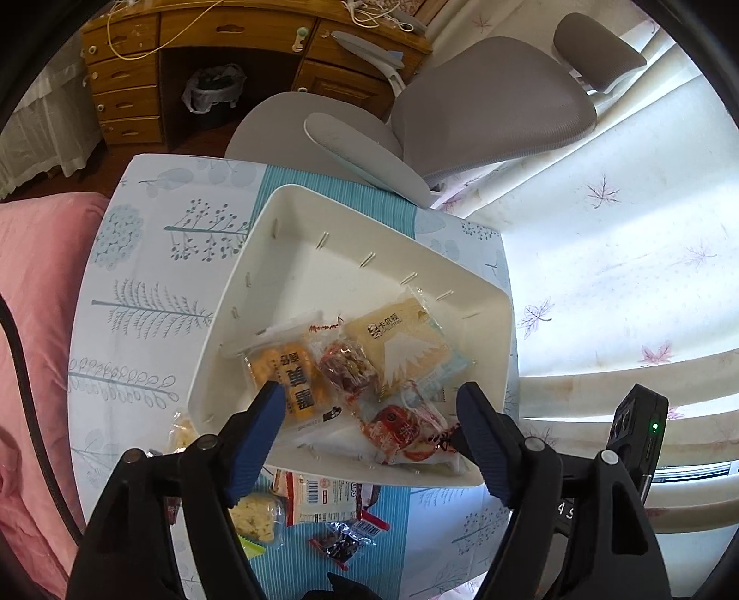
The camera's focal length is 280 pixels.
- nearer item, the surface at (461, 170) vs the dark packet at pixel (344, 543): the dark packet at pixel (344, 543)
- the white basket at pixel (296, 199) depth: 11 in
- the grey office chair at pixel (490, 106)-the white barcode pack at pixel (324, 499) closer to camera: the white barcode pack
